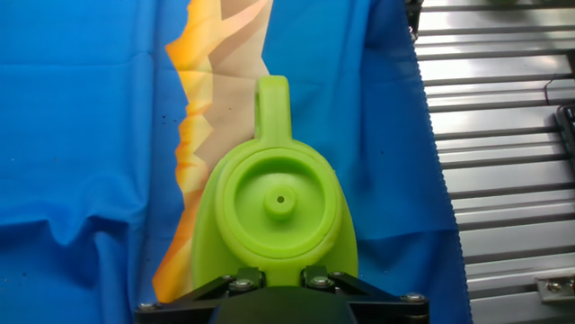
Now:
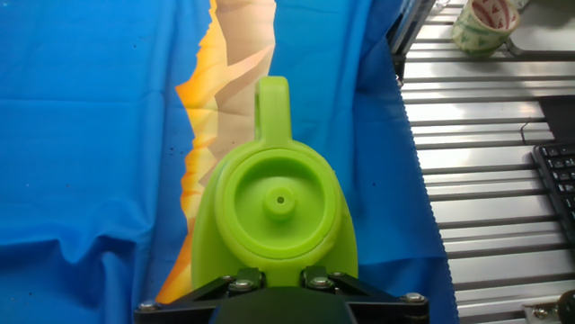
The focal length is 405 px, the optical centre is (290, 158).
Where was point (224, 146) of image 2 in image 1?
[220, 112]
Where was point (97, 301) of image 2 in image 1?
[92, 281]
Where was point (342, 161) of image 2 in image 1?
[348, 128]
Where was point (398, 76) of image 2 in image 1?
[412, 29]
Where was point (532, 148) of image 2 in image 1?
[556, 108]
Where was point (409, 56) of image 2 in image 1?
[424, 5]
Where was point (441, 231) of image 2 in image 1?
[453, 202]
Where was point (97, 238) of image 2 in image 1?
[88, 219]
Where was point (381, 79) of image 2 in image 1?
[393, 32]
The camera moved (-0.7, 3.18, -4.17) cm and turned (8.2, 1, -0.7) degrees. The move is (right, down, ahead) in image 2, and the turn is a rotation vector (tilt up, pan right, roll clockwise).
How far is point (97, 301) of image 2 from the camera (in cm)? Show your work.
Same point in image 1: (92, 281)
Lens distortion: small
With the camera's turn undone = (92, 281) rotated by (-8.2, -1, 0.7) degrees = (70, 346)
Disparity in y = 346 - 301 = 45 px
Pixels from centre = 346 - 158 = 188 px
Depth = (focal length * move down - pixels from centre * move ahead) / disparity = (405 * 3.18 - 188 * (-4.17)) / 45 = (1287.9 - (-783.96)) / 45 = 2071.86 / 45 = 46.0 cm
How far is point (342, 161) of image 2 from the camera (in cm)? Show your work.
Same point in image 1: (348, 128)
Lens distortion: small
With the camera's turn undone = (348, 128) rotated by (-8.2, -1, 0.7) degrees = (341, 187)
Disparity in y = 187 - 161 = 26 px
Pixels from centre = 187 - 158 = 29 px
Depth = (focal length * move down - pixels from centre * move ahead) / disparity = (405 * 3.18 - 29 * (-4.17)) / 26 = (1287.9 - (-120.93)) / 26 = 1408.83 / 26 = 54.2 cm
